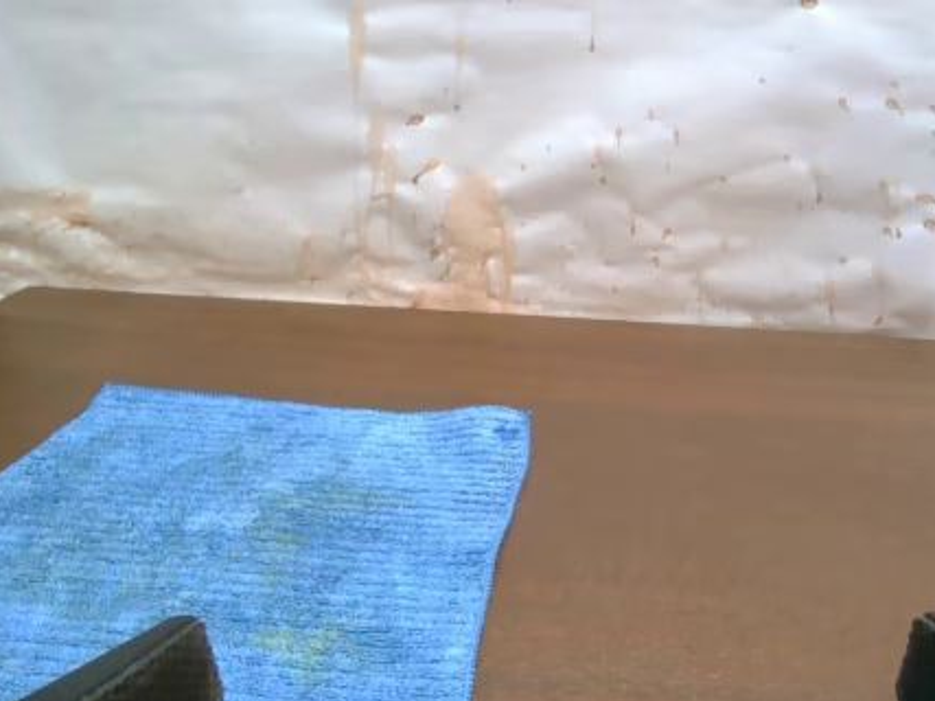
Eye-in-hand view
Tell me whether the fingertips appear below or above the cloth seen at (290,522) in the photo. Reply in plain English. The fingertips appear below the cloth seen at (290,522) in the photo.
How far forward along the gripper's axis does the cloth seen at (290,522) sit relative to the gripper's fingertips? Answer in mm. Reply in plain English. The remaining forward travel before the fingers are even with the cloth seen at (290,522) is 225 mm.
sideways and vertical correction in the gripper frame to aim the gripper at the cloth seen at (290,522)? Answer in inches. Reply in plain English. To line the gripper up with the cloth seen at (290,522) in its own frame, it should move 5.8 in left and 6.0 in down.
